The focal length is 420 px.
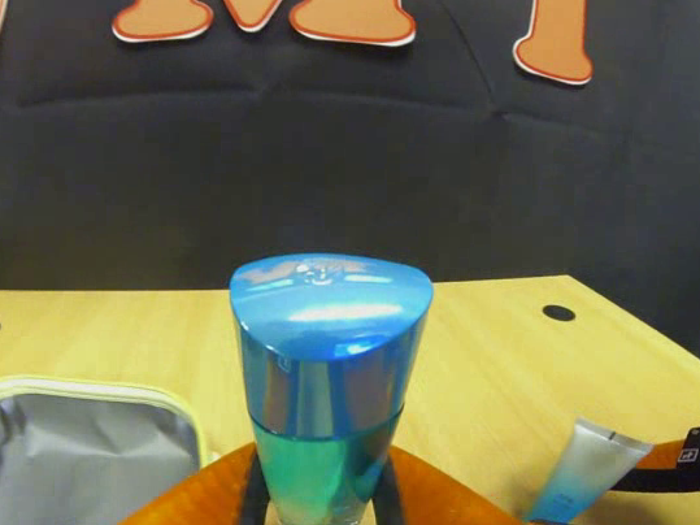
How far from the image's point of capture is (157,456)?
10.97 inches

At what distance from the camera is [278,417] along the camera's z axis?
0.272 feet

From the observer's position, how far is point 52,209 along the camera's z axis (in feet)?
1.632

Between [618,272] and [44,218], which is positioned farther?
[618,272]

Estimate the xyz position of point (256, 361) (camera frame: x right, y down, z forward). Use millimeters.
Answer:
(-18, 22, 76)

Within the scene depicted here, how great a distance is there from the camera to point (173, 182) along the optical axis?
1.701ft

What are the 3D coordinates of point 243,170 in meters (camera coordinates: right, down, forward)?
(-0.142, -0.140, 0.532)

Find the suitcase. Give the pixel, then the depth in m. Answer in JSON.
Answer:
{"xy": [13, 465], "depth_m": 0.222}

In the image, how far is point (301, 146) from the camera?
1.746ft

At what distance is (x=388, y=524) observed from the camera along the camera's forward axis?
8.8cm

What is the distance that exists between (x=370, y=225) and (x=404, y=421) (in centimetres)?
33.8

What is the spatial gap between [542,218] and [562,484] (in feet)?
1.835

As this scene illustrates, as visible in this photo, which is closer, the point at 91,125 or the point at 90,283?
the point at 91,125

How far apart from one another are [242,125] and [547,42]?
479 millimetres

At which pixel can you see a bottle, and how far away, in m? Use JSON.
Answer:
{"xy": [325, 376], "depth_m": 0.073}

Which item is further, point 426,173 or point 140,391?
point 426,173

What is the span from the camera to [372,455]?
9.7cm

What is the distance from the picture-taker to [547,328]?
56.4cm

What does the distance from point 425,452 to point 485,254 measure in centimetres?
43.8
